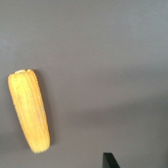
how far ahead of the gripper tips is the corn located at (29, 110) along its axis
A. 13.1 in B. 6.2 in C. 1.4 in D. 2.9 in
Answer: B
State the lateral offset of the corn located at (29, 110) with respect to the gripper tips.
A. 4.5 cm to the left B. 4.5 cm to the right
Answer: A
